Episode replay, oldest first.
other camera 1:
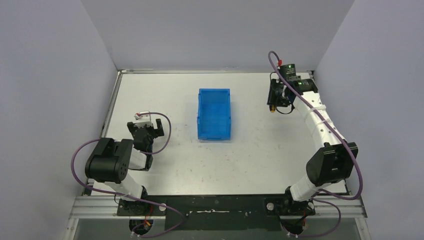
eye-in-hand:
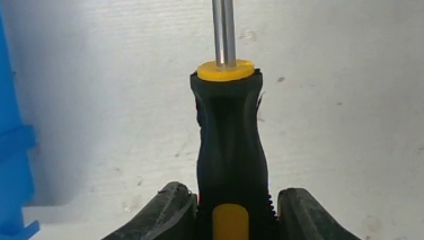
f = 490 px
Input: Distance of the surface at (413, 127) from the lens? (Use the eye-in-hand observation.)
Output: 32.0 centimeters
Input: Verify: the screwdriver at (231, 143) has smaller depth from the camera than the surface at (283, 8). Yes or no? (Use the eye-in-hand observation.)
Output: Yes
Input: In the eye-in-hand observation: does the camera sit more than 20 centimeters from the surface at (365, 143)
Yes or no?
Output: Yes
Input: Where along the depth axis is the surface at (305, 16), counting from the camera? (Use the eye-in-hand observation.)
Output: 31.7 centimeters
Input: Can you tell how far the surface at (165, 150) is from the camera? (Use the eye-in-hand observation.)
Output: 35.4 centimeters
